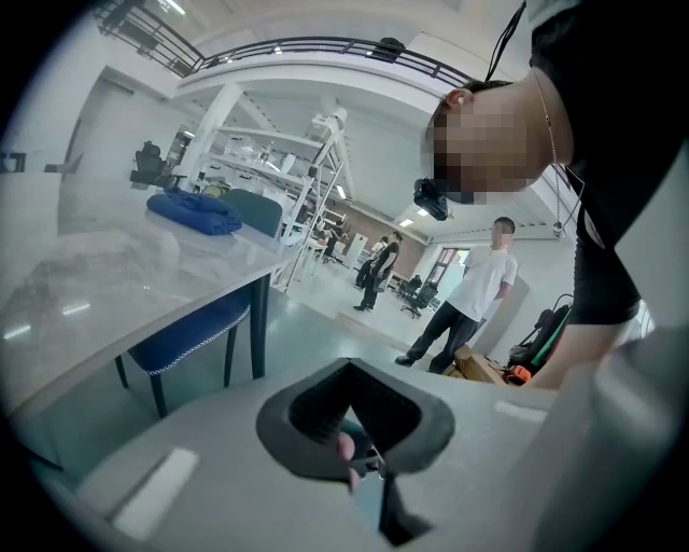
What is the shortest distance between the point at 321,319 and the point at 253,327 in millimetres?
1182

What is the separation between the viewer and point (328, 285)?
11.439 ft

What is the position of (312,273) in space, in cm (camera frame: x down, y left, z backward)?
(-12.1, 75.3, -359.4)

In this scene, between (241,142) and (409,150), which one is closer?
(241,142)

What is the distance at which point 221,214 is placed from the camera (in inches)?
7.89

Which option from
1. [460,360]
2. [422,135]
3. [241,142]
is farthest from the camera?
[422,135]

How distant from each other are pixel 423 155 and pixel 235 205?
9.078 ft

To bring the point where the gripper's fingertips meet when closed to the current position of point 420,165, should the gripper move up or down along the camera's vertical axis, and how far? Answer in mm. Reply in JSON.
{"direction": "up", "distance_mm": 1997}

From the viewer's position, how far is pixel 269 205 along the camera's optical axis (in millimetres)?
507

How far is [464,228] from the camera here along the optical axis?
3602 mm

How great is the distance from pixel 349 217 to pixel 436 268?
3.435 metres

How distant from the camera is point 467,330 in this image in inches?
42.90

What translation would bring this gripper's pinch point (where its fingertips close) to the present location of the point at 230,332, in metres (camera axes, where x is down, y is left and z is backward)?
(0.143, 0.427, -0.394)

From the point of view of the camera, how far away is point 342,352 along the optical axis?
1.232 metres

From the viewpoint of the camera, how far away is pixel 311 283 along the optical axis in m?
3.149

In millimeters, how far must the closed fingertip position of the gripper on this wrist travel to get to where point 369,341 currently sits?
1582

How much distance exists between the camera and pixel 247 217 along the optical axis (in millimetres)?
475

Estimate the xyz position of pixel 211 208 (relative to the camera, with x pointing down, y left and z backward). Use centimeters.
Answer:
(-10.2, 19.6, -18.6)

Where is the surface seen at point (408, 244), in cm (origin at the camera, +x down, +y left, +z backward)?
(-119.2, -214.4, -534.0)

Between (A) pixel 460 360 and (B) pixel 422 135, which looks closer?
(A) pixel 460 360

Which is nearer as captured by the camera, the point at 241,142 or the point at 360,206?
the point at 241,142

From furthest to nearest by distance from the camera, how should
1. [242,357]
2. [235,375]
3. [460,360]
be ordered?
[460,360] → [242,357] → [235,375]

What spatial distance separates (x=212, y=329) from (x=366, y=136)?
3193 mm

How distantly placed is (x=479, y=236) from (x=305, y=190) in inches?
158.66

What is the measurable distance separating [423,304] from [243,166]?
4905 mm

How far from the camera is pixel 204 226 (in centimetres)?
17.5

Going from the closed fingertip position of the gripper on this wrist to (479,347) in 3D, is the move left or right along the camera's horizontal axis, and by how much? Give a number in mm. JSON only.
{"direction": "right", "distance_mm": 1974}
